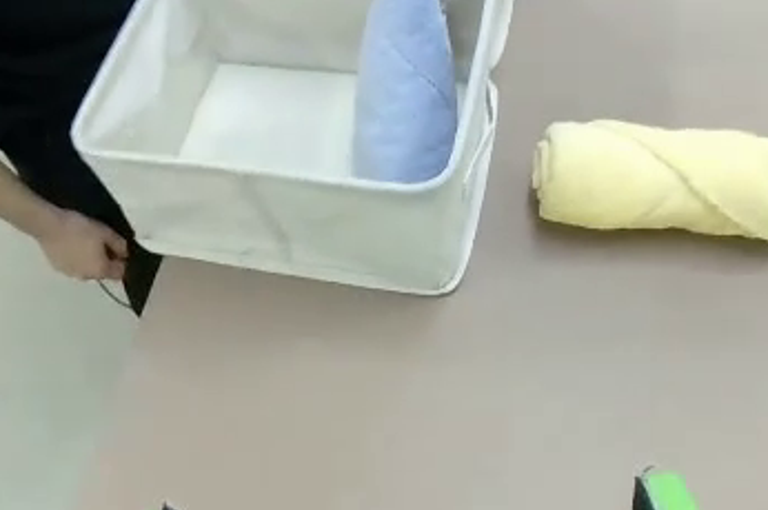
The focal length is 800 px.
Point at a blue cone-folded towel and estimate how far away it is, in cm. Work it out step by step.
Position in the image: (407, 96)
Opposite edges: (360, 54), (451, 54)
Size in pixels = 451 - 360 = 91 px
True size ≈ 6.6 cm
Distance = focal length · true size / size in pixels = 800 · 6.6 / 91 = 58.0 cm
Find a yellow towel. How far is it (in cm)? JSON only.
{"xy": [604, 176], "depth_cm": 56.4}
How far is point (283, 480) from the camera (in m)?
0.566
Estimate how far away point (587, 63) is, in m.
0.695
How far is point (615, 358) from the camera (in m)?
0.569
